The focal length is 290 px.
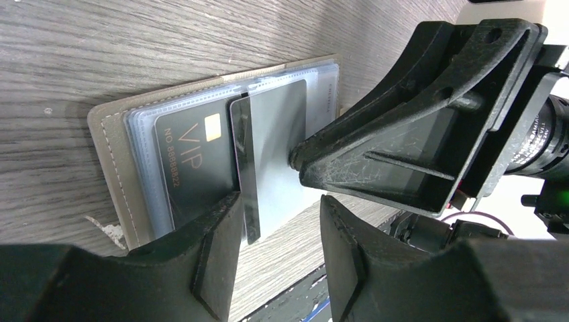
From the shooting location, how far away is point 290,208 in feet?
0.636

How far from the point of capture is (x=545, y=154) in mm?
166

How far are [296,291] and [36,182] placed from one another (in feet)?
0.743

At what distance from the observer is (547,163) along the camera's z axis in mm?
171

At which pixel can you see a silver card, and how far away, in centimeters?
(275, 134), 16.0 centimeters

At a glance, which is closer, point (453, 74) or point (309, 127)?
point (453, 74)

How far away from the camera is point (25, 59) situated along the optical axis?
80 mm

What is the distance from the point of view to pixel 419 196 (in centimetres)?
16.3

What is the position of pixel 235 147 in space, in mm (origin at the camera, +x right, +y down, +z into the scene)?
(-24, -8, 141)

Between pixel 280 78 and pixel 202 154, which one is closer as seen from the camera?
pixel 202 154

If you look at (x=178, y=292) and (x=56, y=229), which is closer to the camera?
(x=178, y=292)

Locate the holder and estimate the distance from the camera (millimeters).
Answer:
(111, 154), 103 millimeters

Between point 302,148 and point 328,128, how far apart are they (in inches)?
0.73

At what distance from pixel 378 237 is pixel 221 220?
0.175 ft

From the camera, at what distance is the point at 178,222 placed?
0.129m

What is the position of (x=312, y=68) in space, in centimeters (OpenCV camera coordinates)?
(1.7, -5.7, 17.3)

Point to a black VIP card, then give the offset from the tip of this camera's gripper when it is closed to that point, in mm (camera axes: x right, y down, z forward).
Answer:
(191, 161), offset (-38, -19, -24)

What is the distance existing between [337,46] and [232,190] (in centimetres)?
11.8

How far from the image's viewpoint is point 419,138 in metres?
0.149

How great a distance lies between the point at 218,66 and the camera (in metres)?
0.127
